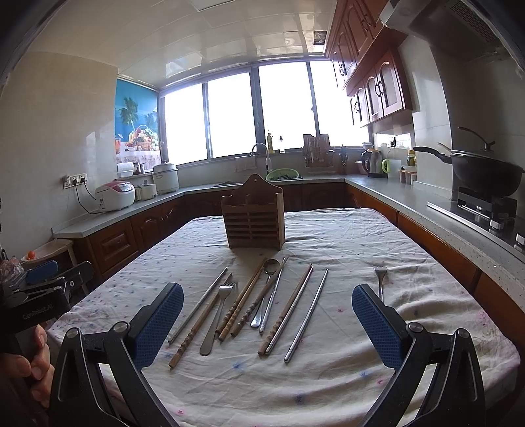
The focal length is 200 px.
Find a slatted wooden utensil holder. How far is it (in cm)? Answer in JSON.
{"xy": [254, 209], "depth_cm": 48.1}
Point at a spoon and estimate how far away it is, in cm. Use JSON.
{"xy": [272, 264], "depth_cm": 39.8}
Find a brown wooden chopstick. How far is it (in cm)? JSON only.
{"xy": [266, 341], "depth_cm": 22.2}
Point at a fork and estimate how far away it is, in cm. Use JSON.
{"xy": [225, 289], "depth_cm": 33.0}
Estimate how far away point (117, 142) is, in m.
1.534
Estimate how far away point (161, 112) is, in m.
2.183
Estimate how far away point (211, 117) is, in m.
2.225
